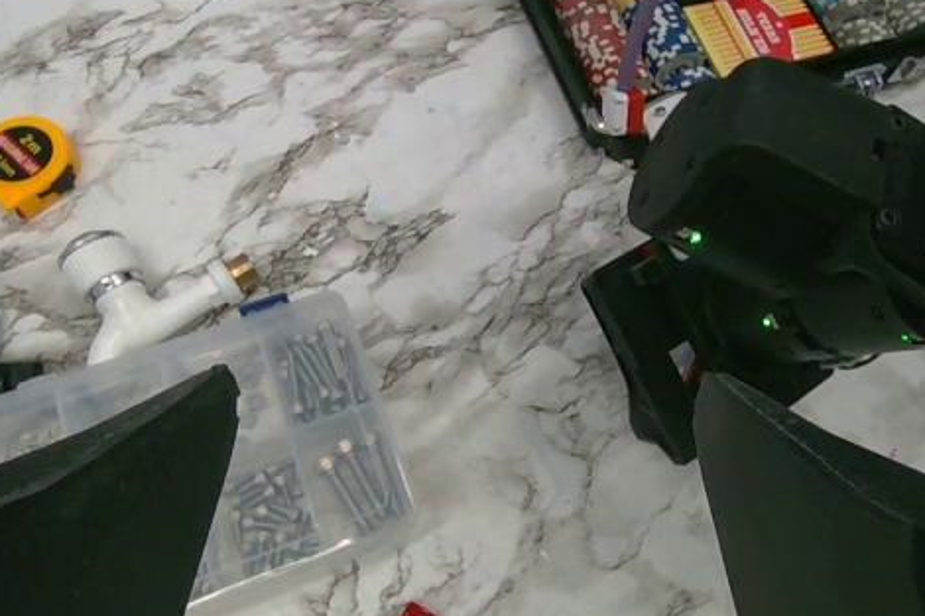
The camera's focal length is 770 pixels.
<question>Which way, and how far, should the hand shift sideways to be centered on the white pipe fitting? Answer in cm. Round it.</question>
<answer>Left: 21 cm.</answer>
<question>Is the yellow tape measure at (26,164) still farther away than 21 cm along the line the tool tip is pointing?</question>
<answer>Yes.</answer>
<question>Estimate depth: the white pipe fitting. Answer in cm. Round it.</question>
<answer>Approximately 42 cm.</answer>
<question>sideways offset the yellow tape measure at (26,164) vs gripper
Answer in cm. Round it.</question>
<answer>Left: 27 cm.</answer>
